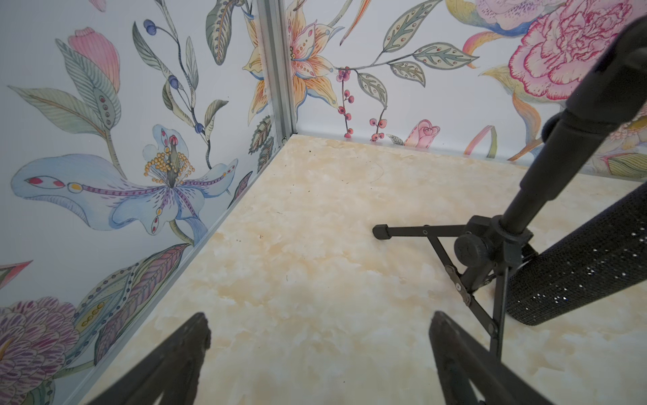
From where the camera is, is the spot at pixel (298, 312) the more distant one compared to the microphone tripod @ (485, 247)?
Yes

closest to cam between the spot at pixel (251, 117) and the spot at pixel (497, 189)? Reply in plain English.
The spot at pixel (497, 189), I think.

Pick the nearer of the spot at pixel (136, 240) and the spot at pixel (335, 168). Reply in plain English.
Going with the spot at pixel (136, 240).

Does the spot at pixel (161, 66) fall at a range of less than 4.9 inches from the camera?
No

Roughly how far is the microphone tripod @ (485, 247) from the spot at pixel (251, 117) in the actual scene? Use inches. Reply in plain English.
15.0 inches

